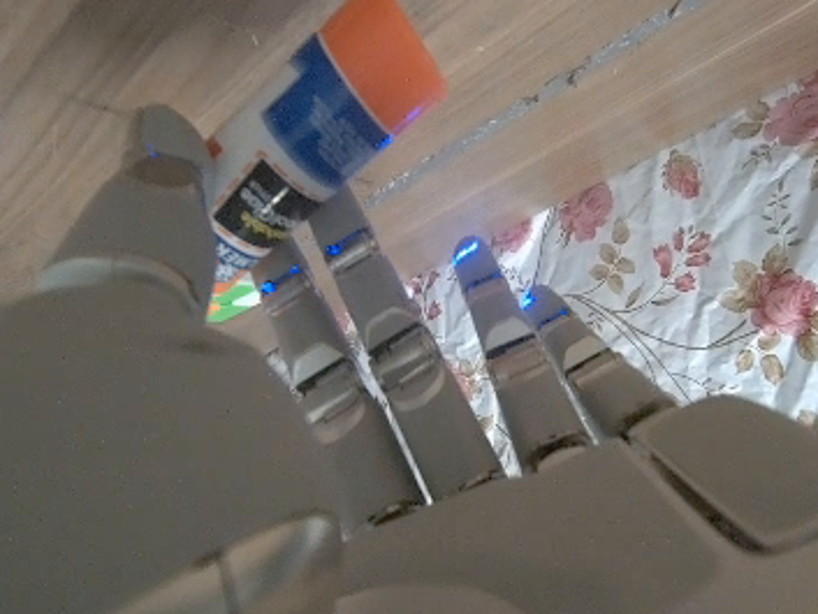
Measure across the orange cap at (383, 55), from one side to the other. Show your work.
Physical span: about 1.7 cm
Edge pixels: (346, 80), (416, 34)
Span in the image = sqrt((416 - 346)^2 + (80 - 34)^2) = 84 px
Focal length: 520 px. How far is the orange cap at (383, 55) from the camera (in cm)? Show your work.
Depth = focal length * physical span / span in the image = 520 * 1.7 / 84 = 10.5 cm
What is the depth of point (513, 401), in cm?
11.8
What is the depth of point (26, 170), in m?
0.20
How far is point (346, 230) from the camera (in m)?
0.13
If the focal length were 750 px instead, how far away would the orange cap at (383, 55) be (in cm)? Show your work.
Depth = focal length * physical span / span in the image = 750 * 1.7 / 84 = 15.2 cm
